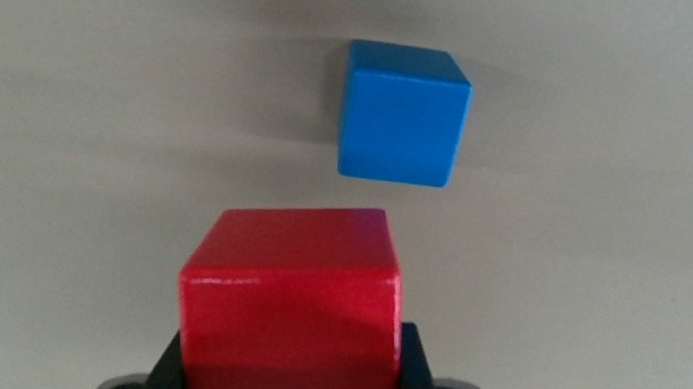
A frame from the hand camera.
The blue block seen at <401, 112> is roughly 5.1 cm across.
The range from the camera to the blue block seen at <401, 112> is 22.5 cm.
